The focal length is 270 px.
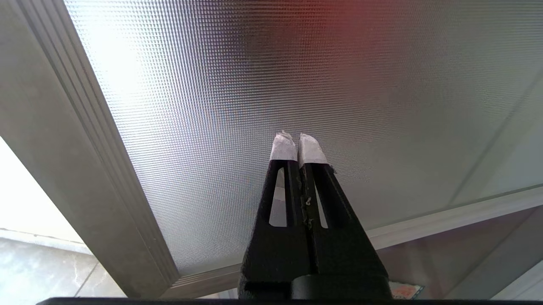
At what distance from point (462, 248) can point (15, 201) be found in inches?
56.09

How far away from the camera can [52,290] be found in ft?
3.60

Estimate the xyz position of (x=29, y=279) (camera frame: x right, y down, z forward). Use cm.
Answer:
(-99.8, 51.4, 112.9)

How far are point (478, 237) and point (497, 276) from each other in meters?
0.14

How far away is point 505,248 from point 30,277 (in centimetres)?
158.4

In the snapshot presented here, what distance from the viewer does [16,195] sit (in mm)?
1014

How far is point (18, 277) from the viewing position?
3.717 feet

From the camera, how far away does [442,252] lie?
0.49 metres

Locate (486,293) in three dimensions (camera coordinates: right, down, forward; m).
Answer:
(0.438, 0.284, 0.560)

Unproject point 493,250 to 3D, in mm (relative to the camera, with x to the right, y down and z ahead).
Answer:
(380, 166, 470)

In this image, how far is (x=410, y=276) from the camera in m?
0.56

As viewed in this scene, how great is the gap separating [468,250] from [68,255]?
4.795ft

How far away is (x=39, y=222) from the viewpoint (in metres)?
1.12

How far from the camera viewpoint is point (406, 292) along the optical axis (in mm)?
592

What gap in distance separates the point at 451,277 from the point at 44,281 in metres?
1.44

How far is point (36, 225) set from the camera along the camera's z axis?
114.9 centimetres

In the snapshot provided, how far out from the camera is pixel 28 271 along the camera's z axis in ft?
3.78
